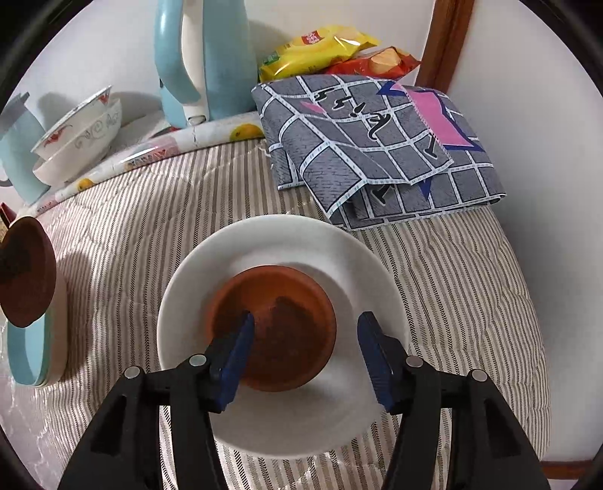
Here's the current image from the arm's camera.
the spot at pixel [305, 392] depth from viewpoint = 11.3 centimeters.
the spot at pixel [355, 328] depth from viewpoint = 12.2 centimeters.
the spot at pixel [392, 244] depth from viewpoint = 18.9 centimeters.
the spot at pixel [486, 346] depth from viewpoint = 14.9 centimeters.
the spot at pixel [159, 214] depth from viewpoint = 19.3 centimeters.
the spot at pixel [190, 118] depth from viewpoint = 22.3 centimeters.
